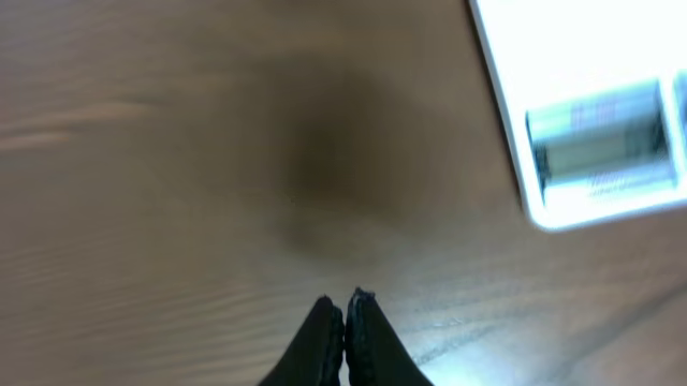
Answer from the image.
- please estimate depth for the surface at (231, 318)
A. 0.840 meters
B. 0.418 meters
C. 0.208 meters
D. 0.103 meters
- C.
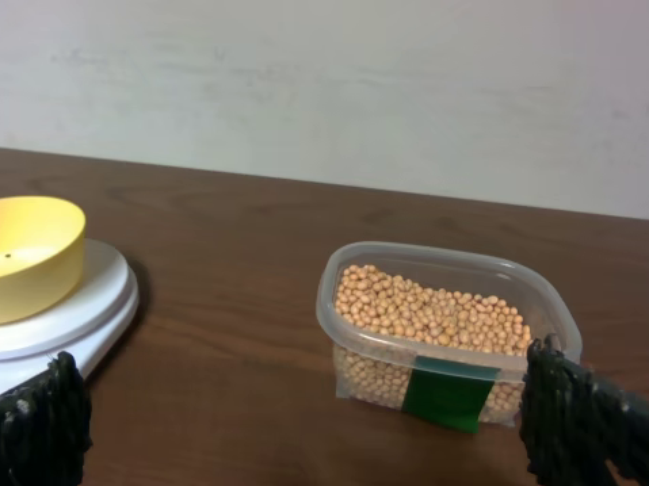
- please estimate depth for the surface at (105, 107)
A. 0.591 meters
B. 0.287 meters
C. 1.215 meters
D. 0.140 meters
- A.
